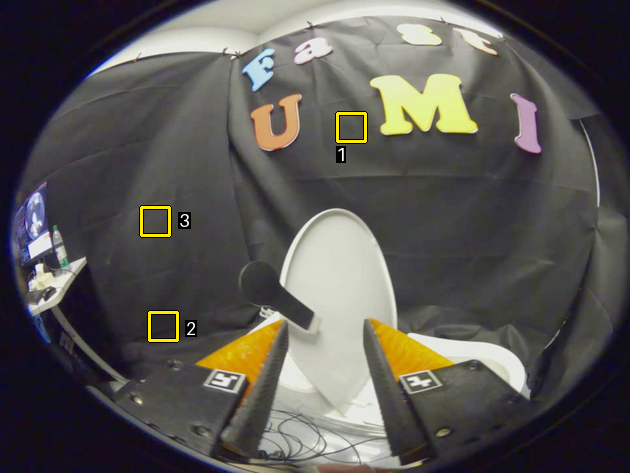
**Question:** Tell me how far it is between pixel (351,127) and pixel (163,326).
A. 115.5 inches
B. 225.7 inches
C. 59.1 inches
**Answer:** C. 59.1 inches

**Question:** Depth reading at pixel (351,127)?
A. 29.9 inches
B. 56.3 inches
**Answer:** A. 29.9 inches

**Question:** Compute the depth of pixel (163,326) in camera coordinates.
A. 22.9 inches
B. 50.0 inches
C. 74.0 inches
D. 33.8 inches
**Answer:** D. 33.8 inches

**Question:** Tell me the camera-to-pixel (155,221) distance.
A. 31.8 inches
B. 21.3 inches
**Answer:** A. 31.8 inches

